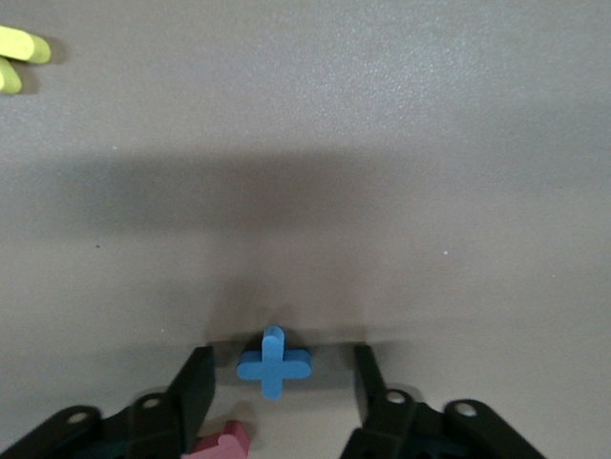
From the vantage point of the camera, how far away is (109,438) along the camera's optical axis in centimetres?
10.5

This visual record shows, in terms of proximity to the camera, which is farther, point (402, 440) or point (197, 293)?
point (197, 293)

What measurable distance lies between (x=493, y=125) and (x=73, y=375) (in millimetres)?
195

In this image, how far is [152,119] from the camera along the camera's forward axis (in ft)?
0.425

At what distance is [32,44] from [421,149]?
0.437 ft

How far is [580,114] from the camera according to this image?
0.418 ft

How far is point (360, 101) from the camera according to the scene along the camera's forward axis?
127 millimetres

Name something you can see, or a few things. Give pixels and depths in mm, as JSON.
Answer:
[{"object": "blue cross-shaped foam letter", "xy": [274, 361], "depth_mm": 146}]

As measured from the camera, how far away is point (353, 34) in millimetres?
122

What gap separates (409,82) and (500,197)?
0.054 m

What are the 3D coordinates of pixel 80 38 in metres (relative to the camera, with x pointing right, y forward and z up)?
(-0.076, 0.123, 0.065)

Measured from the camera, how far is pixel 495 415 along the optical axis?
0.103 m

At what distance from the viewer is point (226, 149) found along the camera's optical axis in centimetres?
13.2

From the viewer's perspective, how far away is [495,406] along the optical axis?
0.520 feet

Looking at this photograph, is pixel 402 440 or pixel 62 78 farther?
pixel 62 78

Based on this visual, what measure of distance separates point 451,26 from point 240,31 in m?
0.070

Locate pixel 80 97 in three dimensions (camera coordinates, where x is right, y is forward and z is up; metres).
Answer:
(-0.079, 0.128, 0.047)

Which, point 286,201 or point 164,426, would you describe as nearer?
point 164,426
